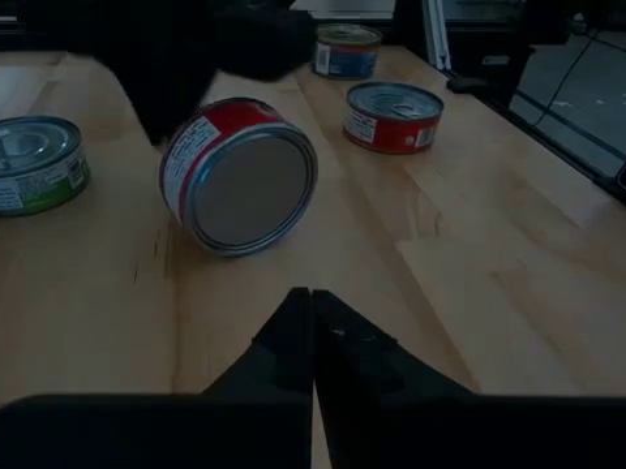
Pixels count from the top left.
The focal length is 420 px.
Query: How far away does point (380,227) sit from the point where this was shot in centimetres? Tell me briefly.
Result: Approximately 28.7cm.
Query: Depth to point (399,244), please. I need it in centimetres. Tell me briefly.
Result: Approximately 27.6cm.
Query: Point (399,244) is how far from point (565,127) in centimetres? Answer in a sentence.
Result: They're about 257.1cm apart.
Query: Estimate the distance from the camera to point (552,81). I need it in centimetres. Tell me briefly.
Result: Looks like 296.8cm.
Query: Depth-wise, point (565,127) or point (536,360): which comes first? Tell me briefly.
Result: Point (536,360).
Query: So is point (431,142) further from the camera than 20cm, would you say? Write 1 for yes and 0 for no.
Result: 1
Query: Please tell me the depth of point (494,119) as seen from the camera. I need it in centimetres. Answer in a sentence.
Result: I'd estimate 44.6cm.
